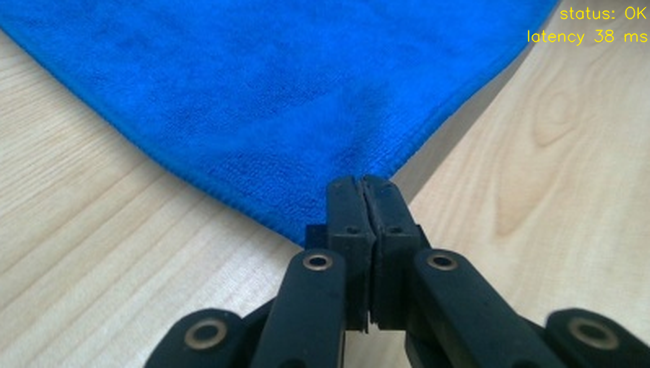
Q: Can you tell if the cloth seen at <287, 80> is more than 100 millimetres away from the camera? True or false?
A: true
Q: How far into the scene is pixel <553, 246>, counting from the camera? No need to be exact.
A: 145 millimetres
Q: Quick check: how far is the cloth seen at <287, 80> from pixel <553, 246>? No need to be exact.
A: 136 millimetres
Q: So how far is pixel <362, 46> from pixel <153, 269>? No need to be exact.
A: 143 millimetres
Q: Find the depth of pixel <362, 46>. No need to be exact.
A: 184 millimetres
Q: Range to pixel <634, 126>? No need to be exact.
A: 186 millimetres
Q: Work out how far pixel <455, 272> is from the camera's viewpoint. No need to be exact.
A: 68 millimetres
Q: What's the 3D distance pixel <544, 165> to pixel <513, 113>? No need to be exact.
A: 32 millimetres
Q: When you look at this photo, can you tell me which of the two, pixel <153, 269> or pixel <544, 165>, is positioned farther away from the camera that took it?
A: pixel <544, 165>
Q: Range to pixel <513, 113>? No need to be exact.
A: 181 millimetres
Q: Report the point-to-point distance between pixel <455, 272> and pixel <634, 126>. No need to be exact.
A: 188 millimetres
